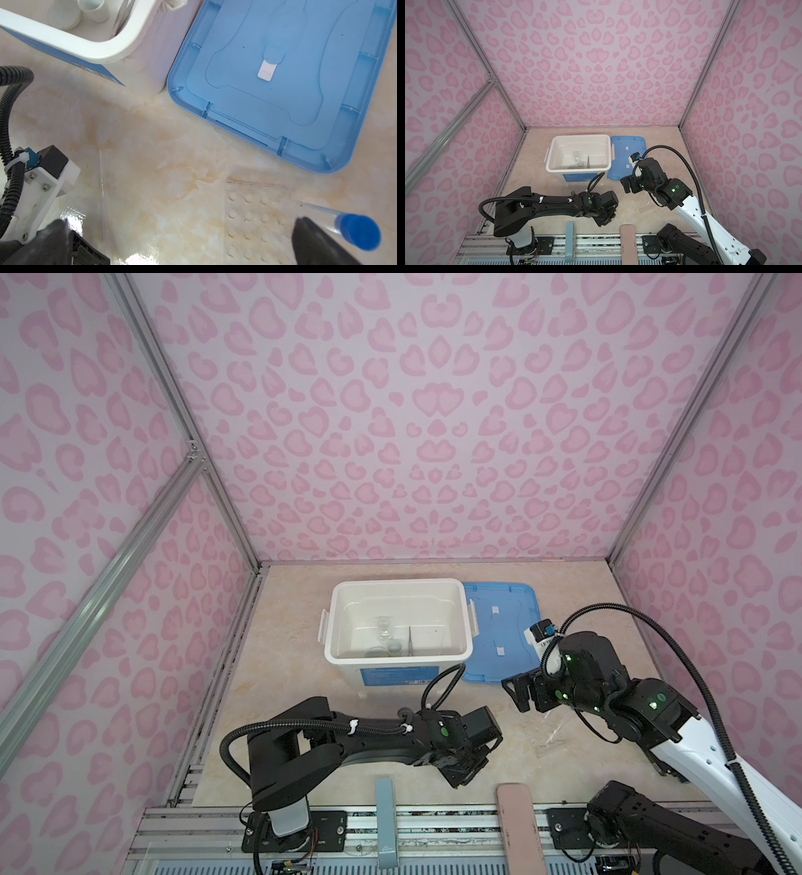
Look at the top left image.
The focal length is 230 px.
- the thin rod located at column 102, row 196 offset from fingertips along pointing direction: 16.4 cm.
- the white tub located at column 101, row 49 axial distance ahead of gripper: 11.0 cm.
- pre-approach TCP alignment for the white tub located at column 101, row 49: 5.6 cm left, then 4.0 cm up.
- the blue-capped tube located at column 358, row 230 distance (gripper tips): 10.7 cm.
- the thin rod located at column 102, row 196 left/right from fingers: 10.1 cm left.
